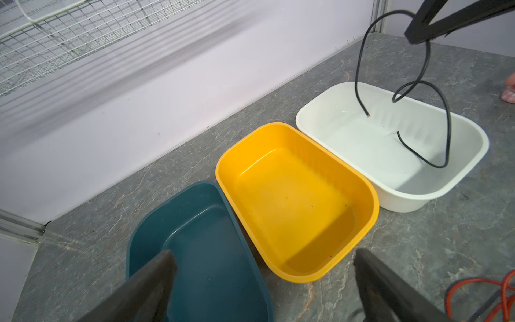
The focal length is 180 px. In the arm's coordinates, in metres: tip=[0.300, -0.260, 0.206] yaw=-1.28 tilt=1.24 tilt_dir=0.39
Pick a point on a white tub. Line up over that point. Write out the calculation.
White tub: at (362, 140)
Spot straight below the gripper: (300, 310)
Error right in the image ≈ 0.161 m
Error up in the image ≈ 0.239 m
Image right, in the arm's axes = (cos(yaw), sin(yaw)) = (cos(-1.28), sin(-1.28)) = (0.287, -0.958)
Image up, in the arm's axes = (-sin(yaw), cos(yaw)) = (0.958, 0.287)
Move = error right · image right + error up · image up = 0.161 · (0.287, -0.958) + 0.239 · (0.958, 0.287) = (0.275, -0.086) m
New position = tip + move = (0.300, -0.260) + (0.275, -0.086) = (0.575, -0.346) m
Distance to move = √(0.275² + (-0.086)²) = 0.288 m
Lined up to begin with (within 0.02 m)? 0.288 ≥ 0.02, so no
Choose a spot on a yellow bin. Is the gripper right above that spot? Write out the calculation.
Yellow bin: at (304, 204)
Spot straight below the gripper: (300, 310)
Error right in the image ≈ 0.030 m
Error up in the image ≈ 0.131 m
Image right, in the arm's axes = (cos(yaw), sin(yaw)) = (cos(-1.28), sin(-1.28)) = (0.287, -0.958)
Image up, in the arm's axes = (-sin(yaw), cos(yaw)) = (0.958, 0.287)
Move = error right · image right + error up · image up = 0.030 · (0.287, -0.958) + 0.131 · (0.958, 0.287) = (0.134, 0.009) m
New position = tip + move = (0.300, -0.260) + (0.134, 0.009) = (0.434, -0.251) m
Distance to move = √(0.134² + 0.009²) = 0.134 m
Lined up (within 0.02 m)? 0.134 ≥ 0.02, so no
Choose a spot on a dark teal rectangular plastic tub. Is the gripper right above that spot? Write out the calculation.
Dark teal rectangular plastic tub: at (219, 291)
Spot straight below the gripper: (300, 310)
Error right in the image ≈ -0.114 m
Error up in the image ≈ 0.024 m
Image right, in the arm's axes = (cos(yaw), sin(yaw)) = (cos(-1.28), sin(-1.28)) = (0.287, -0.958)
Image up, in the arm's axes = (-sin(yaw), cos(yaw)) = (0.958, 0.287)
Move = error right · image right + error up · image up = -0.114 · (0.287, -0.958) + 0.024 · (0.958, 0.287) = (-0.010, 0.116) m
New position = tip + move = (0.300, -0.260) + (-0.010, 0.116) = (0.290, -0.144) m
Distance to move = √((-0.010)² + 0.116²) = 0.116 m
Lined up (within 0.02 m)? 0.116 ≥ 0.02, so no
